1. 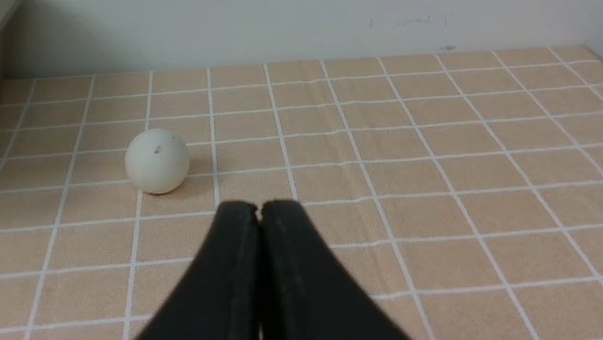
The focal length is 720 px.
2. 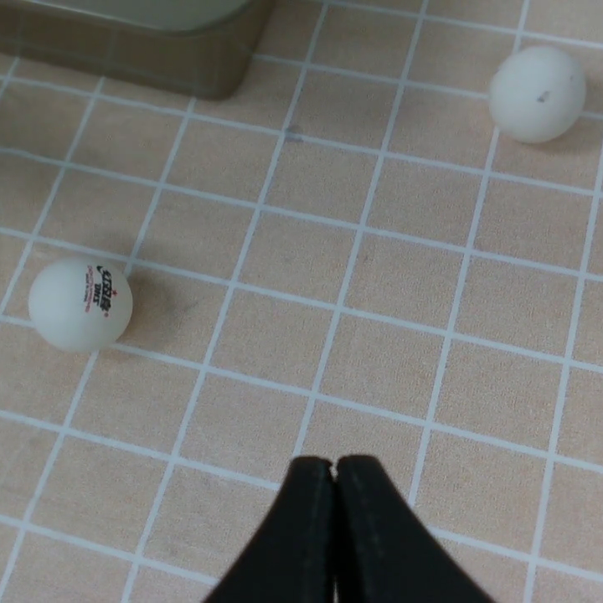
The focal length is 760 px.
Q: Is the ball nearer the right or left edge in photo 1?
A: left
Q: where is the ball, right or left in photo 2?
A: right
